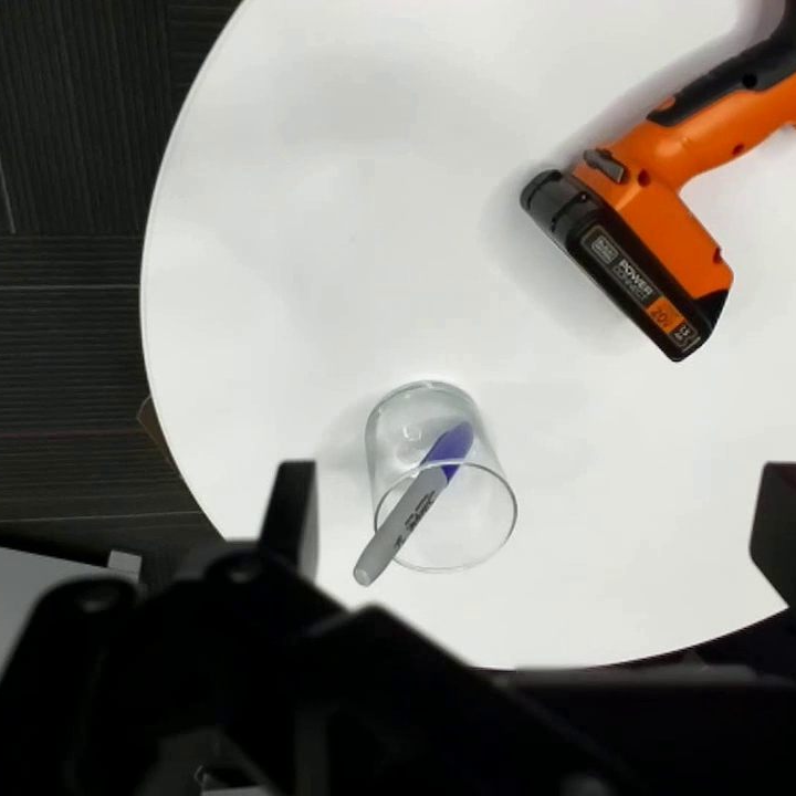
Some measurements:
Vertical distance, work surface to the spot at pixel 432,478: 6 centimeters
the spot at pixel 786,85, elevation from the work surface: 5 centimeters
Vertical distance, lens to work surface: 43 centimeters
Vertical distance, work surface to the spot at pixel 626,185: 6 centimeters
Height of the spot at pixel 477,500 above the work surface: 8 centimeters
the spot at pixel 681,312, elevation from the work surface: 7 centimeters
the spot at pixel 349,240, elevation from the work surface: 0 centimeters
